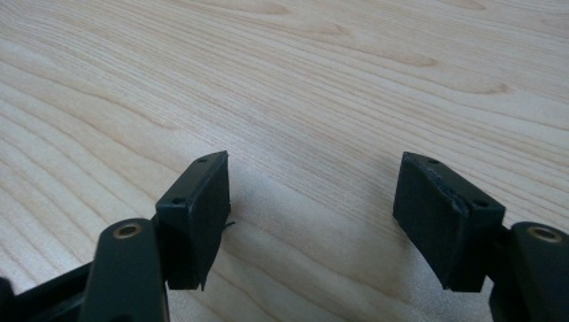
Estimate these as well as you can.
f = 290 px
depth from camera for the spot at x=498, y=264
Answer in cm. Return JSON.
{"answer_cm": 6}
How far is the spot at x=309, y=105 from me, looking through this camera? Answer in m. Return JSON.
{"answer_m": 0.13}
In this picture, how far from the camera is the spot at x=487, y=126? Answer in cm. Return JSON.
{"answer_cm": 12}
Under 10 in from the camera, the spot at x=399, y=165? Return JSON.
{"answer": true}
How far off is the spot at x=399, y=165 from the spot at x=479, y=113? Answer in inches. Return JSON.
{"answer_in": 2}
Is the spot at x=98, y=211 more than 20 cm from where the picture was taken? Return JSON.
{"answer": false}
